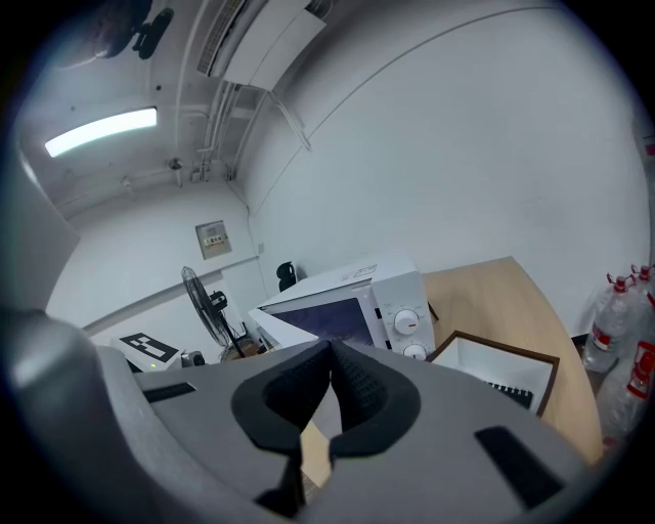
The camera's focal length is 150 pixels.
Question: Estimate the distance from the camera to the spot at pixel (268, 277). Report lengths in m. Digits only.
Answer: 2.56

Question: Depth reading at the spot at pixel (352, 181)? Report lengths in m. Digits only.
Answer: 1.14

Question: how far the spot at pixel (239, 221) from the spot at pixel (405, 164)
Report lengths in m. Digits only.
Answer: 2.69

